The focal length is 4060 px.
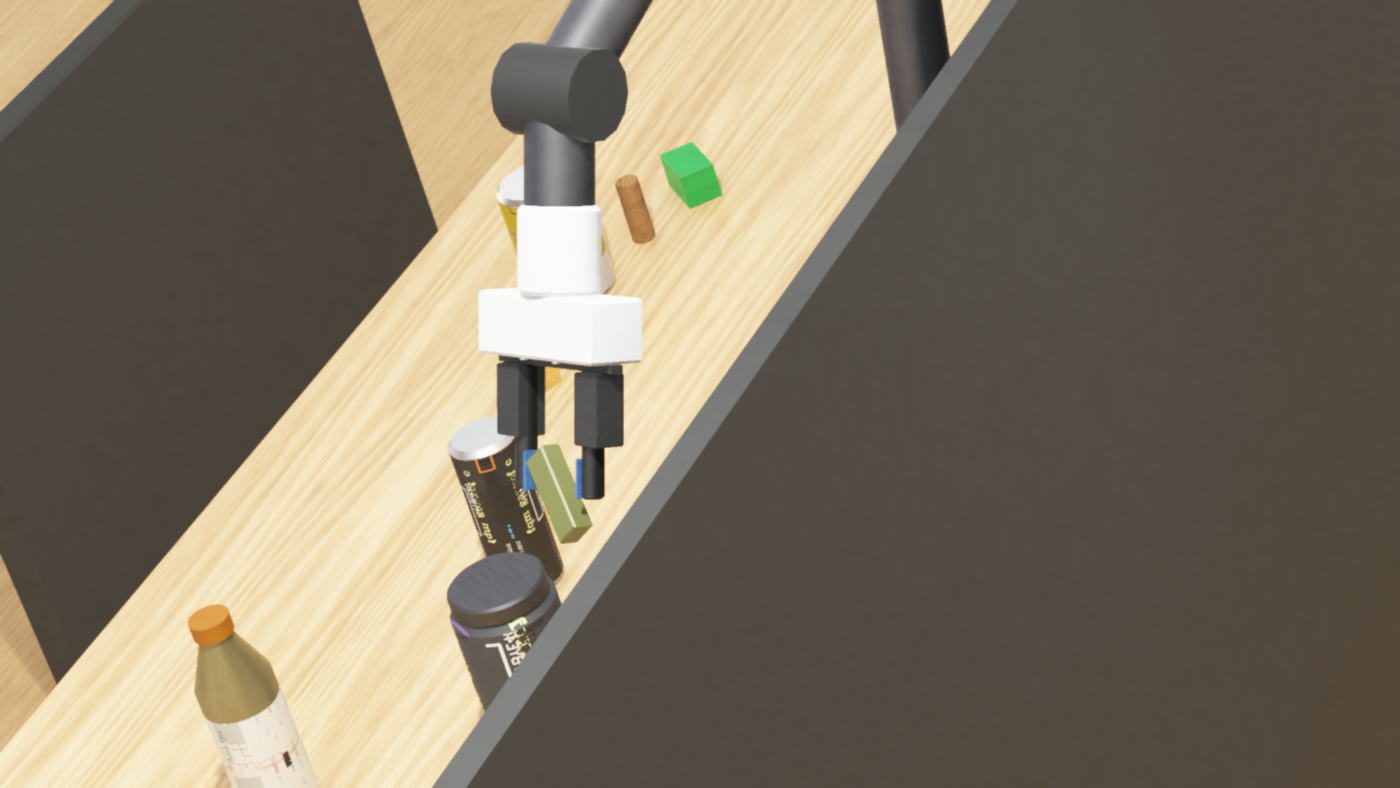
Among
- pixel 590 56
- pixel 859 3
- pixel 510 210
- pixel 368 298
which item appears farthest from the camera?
pixel 368 298

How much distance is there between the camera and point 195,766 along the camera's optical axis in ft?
9.750

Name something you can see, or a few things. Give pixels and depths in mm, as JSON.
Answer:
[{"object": "can", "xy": [499, 498], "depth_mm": 2994}]

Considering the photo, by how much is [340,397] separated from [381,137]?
4.760 ft

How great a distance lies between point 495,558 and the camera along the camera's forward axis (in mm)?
2836

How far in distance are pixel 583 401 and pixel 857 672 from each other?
9.27 inches

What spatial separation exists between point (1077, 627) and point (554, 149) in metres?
0.531

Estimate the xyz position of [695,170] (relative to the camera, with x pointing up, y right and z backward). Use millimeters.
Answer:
(192, -4, -3483)

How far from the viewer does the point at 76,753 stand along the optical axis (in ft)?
9.939

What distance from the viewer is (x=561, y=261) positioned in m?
2.491

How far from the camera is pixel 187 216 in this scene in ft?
14.631

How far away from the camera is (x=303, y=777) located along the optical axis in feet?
9.359

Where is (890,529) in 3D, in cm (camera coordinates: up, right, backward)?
(-8.3, 11.7, -249.5)

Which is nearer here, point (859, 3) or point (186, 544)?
point (186, 544)

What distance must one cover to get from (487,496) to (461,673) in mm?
131

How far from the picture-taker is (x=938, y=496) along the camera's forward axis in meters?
2.555

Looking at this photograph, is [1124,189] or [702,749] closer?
[702,749]

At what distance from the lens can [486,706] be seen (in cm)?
283.7
